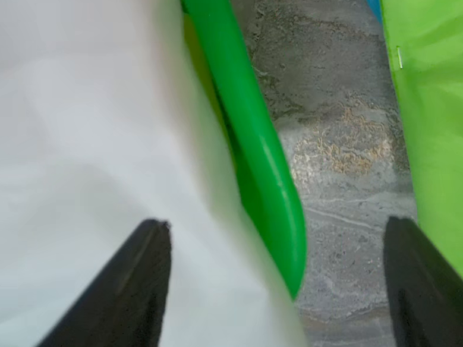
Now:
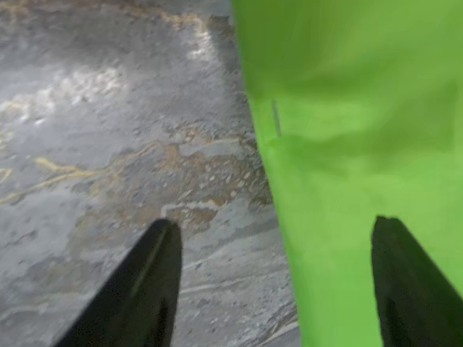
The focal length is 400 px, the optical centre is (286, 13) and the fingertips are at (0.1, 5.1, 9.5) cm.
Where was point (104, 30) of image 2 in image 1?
[320, 35]
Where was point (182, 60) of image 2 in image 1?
[354, 56]
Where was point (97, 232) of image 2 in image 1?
[306, 152]
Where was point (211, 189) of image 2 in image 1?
[369, 144]
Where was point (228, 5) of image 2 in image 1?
[378, 26]
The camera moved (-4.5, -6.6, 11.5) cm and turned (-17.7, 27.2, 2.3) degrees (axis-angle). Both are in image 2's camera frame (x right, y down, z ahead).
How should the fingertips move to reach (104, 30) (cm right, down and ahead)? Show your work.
Match in image 1: (320, 35)
Lens distortion: small
Without the rotation = (320, 35) rotated by (17.7, -27.2, -2.3) degrees = (116, -94)
Parallax in y = -94 - 30 = -124 px
Pixels from centre = -94 - 13 = -107 px
Depth = (focal length * move down - pixels from centre * move ahead) / parallax = (400 * (-6.6) - (-107) * 11.5) / (-124) = (-2640 - (-1230.5)) / (-124) = -1409.5 / (-124) = 11.4 cm
Right of the camera = (x - centre x) * depth / focal length = (104 - 286) * 11.4 / 400 = -5.2 cm
Down from the camera = (y - centre y) * depth / focal length = (30 - 13) * 11.4 / 400 = 0.5 cm
Offset = (right, down, depth) - fingertips = (-5.2, 0.5, 11.4) - (0.1, 5.1, 9.5) = (-5.3, -4.6, 1.9) cm
Between the fingers? no
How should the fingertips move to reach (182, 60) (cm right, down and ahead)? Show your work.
Match in image 1: (354, 56)
Lens distortion: small
Without the rotation = (354, 56) rotated by (17.7, -27.2, -2.3) degrees = (157, -71)
Parallax in y = -71 - 60 = -131 px
Pixels from centre = -71 - 13 = -84 px
Depth = (focal length * move down - pixels from centre * move ahead) / parallax = (400 * (-6.6) - (-84) * 11.5) / (-131) = (-2640 - (-966)) / (-131) = -1674 / (-131) = 12.8 cm
Right of the camera = (x - centre x) * depth / focal length = (182 - 286) * 12.8 / 400 = -3.3 cm
Down from the camera = (y - centre y) * depth / focal length = (60 - 13) * 12.8 / 400 = 1.5 cm
Offset = (right, down, depth) - fingertips = (-3.3, 1.5, 12.8) - (0.1, 5.1, 9.5) = (-3.4, -3.6, 3.3) cm
Between the fingers? no
